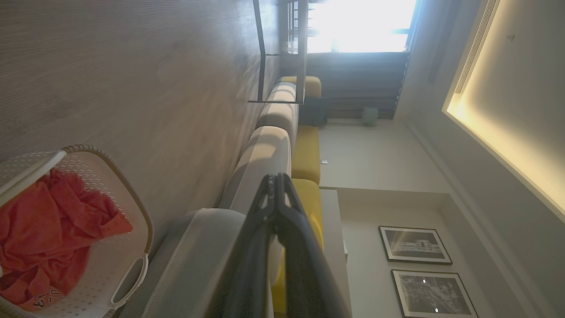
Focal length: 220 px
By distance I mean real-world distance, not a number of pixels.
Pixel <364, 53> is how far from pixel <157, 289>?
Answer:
Around 407.7 cm, point to point.
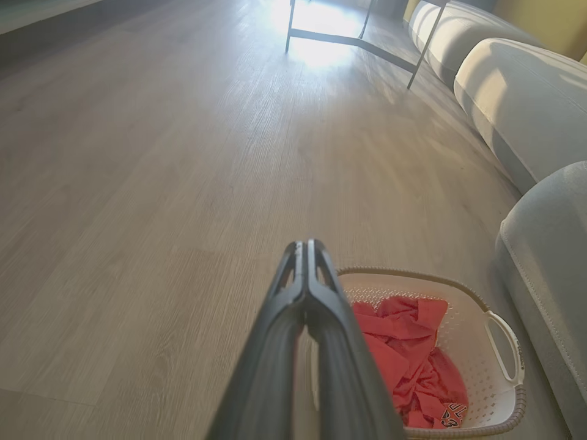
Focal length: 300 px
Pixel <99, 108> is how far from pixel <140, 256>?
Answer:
Around 63.5 cm, point to point.
